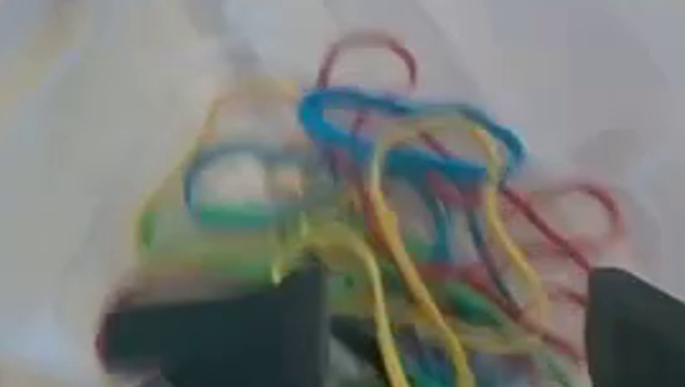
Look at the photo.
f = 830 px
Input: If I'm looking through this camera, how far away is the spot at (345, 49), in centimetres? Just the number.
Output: 28.1
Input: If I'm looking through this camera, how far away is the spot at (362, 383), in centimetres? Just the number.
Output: 21.8
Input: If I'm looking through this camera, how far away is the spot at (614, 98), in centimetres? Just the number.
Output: 27.3
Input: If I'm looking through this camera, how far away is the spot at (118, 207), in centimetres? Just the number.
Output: 26.0
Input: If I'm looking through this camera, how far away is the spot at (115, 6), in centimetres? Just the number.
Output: 29.1
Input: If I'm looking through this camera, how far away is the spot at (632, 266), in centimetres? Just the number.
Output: 25.0
